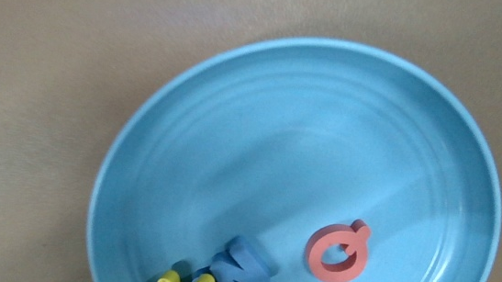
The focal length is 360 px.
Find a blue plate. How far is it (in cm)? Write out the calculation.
Location: (281, 139)
Edges: (93, 278), (488, 150)
Span in the image = √((488 - 93)² + (278 - 150)²) = 415 px
True span ≈ 19.1 cm
Depth = focal length · true span / span in the image = 360 · 19.1 / 415 = 16.6 cm
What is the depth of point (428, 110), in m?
0.158
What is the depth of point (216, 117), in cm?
16.4
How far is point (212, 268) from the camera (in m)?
0.188
